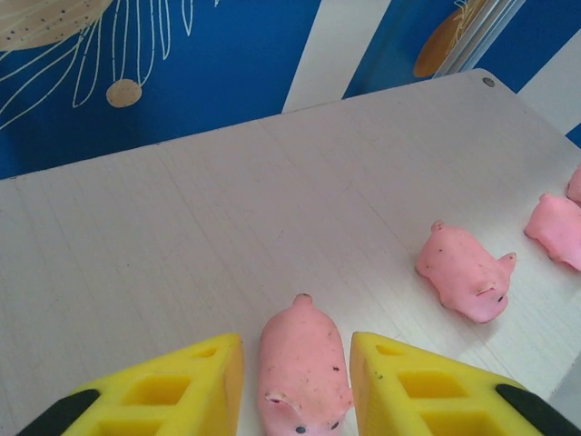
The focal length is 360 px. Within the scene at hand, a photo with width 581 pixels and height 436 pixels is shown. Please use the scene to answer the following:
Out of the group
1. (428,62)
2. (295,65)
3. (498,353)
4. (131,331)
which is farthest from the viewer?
(428,62)

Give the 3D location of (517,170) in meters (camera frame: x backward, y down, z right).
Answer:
(-0.259, -0.034, 0.166)

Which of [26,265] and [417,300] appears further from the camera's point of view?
[417,300]

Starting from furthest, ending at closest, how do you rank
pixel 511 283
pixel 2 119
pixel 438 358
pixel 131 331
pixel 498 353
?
pixel 2 119 → pixel 511 283 → pixel 498 353 → pixel 131 331 → pixel 438 358

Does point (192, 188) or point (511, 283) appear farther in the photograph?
point (511, 283)

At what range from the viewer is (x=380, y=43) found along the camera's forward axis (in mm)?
538

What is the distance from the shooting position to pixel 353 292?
162 millimetres

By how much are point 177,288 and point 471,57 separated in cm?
74.4

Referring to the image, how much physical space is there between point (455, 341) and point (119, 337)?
0.465ft

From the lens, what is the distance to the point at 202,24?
353mm

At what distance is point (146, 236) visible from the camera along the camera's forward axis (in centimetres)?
14.8

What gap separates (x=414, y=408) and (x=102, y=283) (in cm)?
11.8

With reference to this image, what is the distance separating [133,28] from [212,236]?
264 millimetres

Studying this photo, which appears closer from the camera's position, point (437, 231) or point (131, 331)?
point (131, 331)

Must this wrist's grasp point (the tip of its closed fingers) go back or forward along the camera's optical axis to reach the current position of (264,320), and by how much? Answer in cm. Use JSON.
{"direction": "forward", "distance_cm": 4.9}

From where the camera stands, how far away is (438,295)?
0.175 metres

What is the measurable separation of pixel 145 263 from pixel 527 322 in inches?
7.37

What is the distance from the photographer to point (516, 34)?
61.9 cm

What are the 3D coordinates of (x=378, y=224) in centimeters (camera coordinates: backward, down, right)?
(-18.9, 0.4, 4.6)

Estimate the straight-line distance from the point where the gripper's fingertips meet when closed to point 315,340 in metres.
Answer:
0.027

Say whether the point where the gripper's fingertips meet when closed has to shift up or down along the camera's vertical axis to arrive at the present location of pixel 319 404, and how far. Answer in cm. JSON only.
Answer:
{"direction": "down", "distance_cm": 2.1}

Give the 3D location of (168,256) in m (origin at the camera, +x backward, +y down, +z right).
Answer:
(-0.146, 0.016, -0.050)

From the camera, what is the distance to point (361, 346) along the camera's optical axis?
0.263ft

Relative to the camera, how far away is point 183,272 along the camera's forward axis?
0.472 feet

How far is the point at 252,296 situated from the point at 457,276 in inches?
3.63

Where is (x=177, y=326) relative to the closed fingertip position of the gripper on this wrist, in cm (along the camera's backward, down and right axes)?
(-3.8, 0.5, -4.4)

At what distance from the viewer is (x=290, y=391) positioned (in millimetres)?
109
